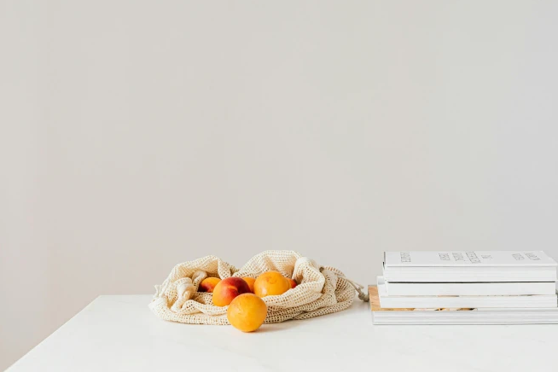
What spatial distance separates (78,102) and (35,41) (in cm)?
35

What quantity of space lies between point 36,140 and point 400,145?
1.73 m

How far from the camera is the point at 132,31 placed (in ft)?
9.60

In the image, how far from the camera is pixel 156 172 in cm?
295

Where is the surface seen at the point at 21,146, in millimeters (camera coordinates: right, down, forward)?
(-1222, -189, 2960)

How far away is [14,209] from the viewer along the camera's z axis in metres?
2.96

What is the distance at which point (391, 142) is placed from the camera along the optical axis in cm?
293

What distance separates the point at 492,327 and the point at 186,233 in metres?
1.92

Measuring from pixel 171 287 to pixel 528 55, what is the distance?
224cm

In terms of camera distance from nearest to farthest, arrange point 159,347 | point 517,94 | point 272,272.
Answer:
point 159,347 → point 272,272 → point 517,94

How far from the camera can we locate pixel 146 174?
2.95 meters

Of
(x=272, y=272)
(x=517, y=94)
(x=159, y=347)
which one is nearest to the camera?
(x=159, y=347)

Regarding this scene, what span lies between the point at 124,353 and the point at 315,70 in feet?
6.71

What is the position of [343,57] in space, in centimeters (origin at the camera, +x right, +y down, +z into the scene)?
(30, -61, 292)

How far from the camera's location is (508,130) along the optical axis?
2.91m

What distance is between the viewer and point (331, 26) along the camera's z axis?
2.91 meters

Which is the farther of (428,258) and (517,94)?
(517,94)

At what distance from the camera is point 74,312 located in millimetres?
3015

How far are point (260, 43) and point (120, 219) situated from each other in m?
1.06

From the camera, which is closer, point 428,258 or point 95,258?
point 428,258

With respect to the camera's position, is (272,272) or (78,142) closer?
(272,272)

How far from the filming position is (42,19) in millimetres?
2931

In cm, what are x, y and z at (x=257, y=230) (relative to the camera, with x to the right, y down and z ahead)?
(-10, 21, 295)
